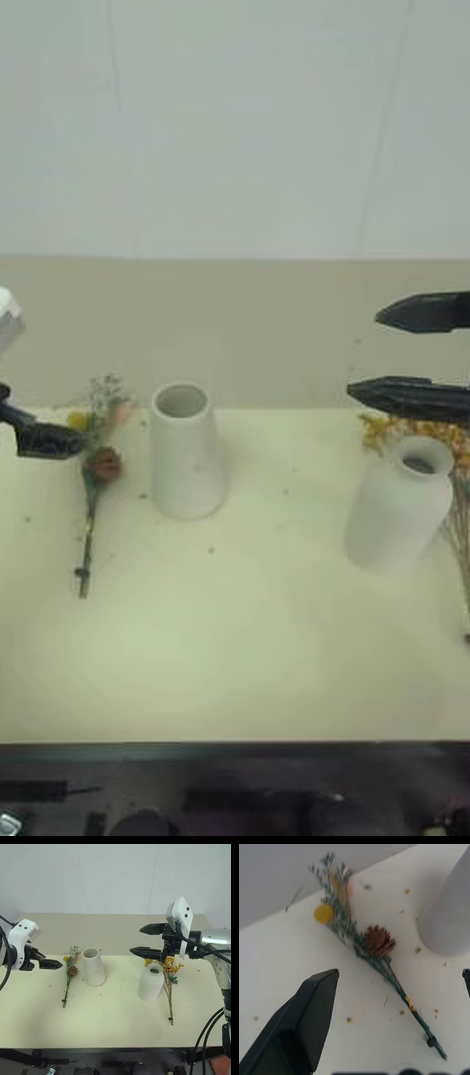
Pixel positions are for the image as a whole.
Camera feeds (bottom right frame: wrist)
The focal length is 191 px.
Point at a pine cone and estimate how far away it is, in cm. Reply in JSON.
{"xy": [378, 940], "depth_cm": 22.8}
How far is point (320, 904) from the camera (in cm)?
26.6
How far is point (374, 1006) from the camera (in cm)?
23.4
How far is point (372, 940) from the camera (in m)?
0.23
